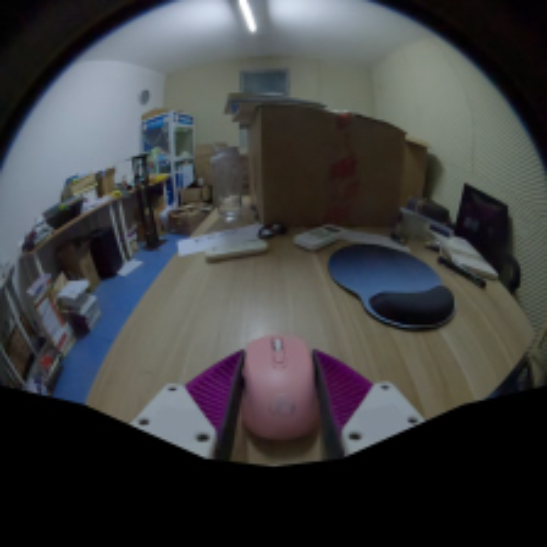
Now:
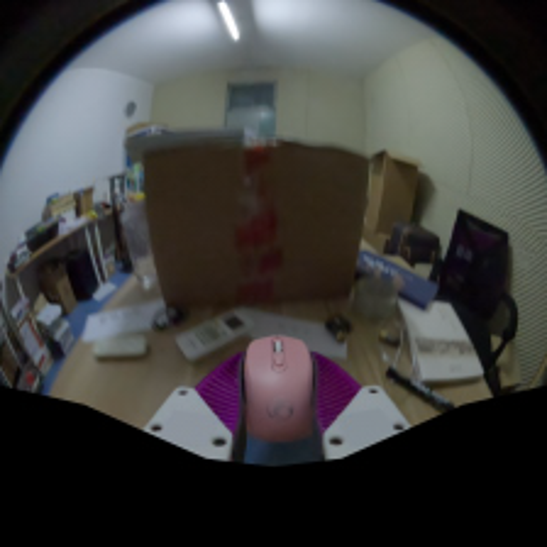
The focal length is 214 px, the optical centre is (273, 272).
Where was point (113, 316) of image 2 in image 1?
[210, 237]
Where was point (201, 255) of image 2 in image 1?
[303, 181]
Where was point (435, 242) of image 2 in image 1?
[446, 215]
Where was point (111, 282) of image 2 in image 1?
[135, 259]
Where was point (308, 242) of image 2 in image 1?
[373, 180]
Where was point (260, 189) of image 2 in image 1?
[345, 140]
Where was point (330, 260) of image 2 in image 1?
[386, 195]
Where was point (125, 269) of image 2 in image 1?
[149, 247]
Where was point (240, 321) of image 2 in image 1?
[336, 229]
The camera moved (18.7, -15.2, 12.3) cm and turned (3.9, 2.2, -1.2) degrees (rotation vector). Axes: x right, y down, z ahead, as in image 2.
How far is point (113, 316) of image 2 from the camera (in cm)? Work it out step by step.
Same point in image 1: (210, 237)
Lens distortion: too large to triangulate
Estimated depth: about 37.0 cm
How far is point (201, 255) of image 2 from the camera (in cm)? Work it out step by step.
Same point in image 1: (303, 181)
Lens distortion: too large to triangulate
Estimated depth: about 37.0 cm
